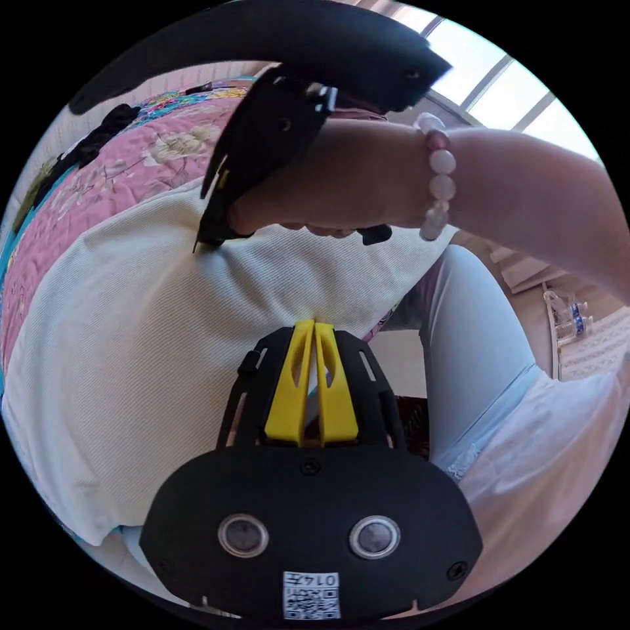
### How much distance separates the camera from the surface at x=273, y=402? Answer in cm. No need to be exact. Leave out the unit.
7

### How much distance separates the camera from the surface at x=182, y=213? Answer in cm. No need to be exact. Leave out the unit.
13

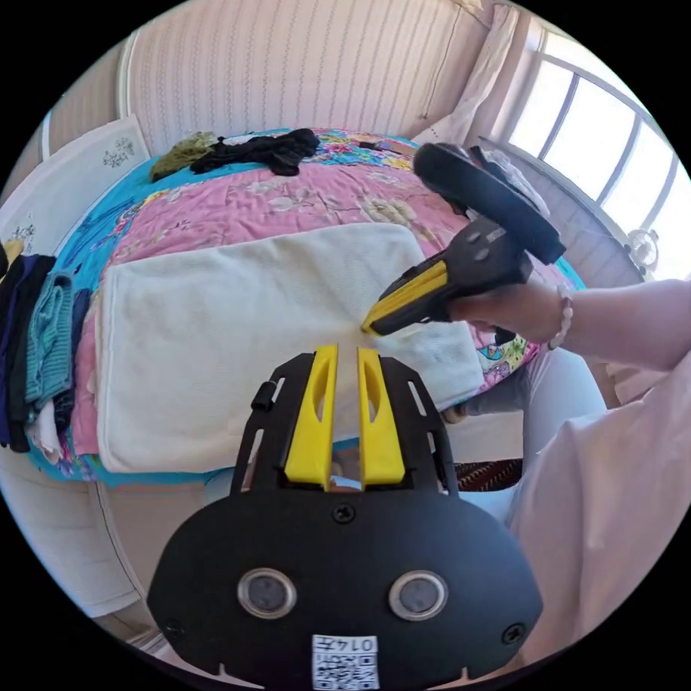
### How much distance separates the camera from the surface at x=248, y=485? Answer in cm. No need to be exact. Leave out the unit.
6

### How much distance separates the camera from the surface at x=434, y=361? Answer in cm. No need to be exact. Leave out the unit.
26

